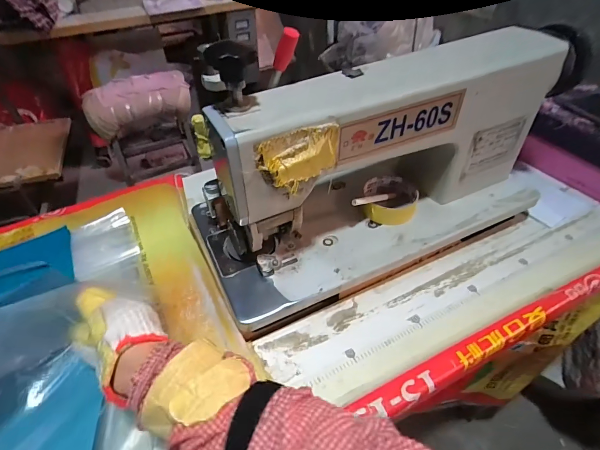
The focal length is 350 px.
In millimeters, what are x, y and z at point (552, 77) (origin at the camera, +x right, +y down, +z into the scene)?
(323, -190, 470)

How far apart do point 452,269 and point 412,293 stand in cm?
7.8

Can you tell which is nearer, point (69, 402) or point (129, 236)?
point (69, 402)

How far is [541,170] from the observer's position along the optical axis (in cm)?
69.2

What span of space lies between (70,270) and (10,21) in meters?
1.528

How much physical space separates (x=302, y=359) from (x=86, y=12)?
6.449 feet

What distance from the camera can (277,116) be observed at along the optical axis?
0.340 meters

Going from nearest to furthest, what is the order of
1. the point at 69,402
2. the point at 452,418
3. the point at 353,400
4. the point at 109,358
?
the point at 109,358 → the point at 69,402 → the point at 353,400 → the point at 452,418

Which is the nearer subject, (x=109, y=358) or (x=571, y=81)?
(x=109, y=358)

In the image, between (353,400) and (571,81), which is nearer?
(353,400)

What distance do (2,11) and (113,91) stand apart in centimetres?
54.7

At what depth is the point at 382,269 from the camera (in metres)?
0.471

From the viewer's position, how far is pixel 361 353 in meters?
0.430

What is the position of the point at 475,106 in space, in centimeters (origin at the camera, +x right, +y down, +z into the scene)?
(21.1, -14.4, 43.8)

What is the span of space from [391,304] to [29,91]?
2.119 metres

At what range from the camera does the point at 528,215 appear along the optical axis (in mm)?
607

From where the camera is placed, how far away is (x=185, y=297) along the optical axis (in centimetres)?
44.1

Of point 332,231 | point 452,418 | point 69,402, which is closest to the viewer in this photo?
point 69,402

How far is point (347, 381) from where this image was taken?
406mm

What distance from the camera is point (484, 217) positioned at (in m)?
0.523

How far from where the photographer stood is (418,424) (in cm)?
110.2

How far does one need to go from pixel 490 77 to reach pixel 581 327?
529 mm

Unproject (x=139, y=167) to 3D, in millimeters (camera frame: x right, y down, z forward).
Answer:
(-937, -332, 1976)
